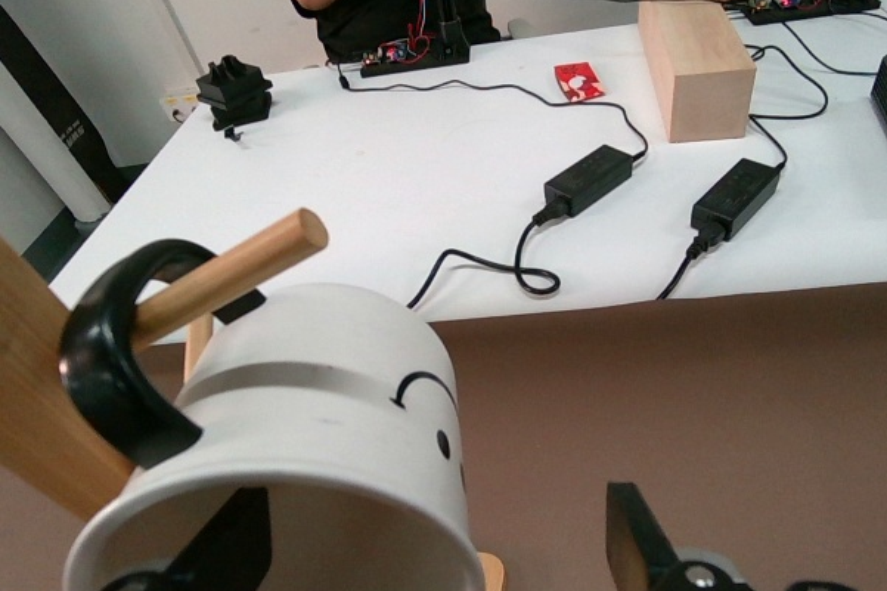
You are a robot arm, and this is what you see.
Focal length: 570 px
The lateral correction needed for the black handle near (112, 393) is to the left.
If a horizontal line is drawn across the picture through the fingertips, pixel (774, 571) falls below it.
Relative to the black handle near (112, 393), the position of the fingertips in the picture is lower.
